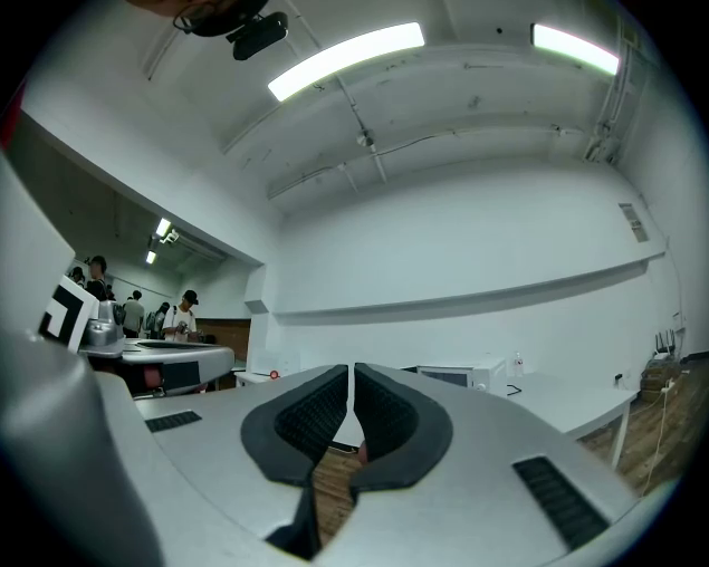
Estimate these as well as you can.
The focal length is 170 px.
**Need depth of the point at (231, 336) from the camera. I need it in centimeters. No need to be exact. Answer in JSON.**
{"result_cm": 254}

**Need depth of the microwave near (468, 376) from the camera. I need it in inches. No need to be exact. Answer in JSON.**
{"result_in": 25}

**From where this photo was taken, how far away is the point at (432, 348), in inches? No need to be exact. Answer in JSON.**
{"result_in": 53}

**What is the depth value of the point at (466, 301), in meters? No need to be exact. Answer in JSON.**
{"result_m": 1.34}

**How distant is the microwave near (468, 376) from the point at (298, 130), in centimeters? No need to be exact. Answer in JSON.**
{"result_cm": 263}

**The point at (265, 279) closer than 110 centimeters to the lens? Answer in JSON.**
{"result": false}

